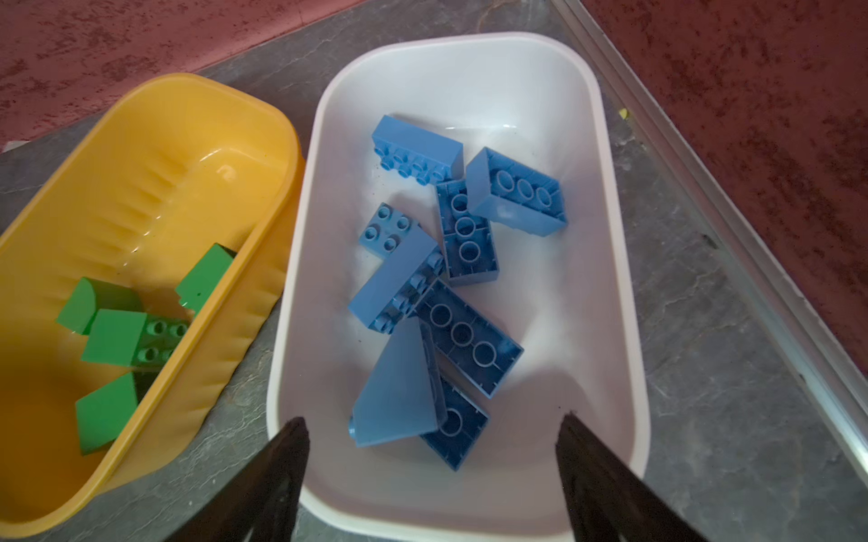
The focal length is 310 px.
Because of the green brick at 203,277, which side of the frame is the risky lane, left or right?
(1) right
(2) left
2

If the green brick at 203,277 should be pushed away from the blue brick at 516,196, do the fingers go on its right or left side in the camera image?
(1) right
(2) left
1

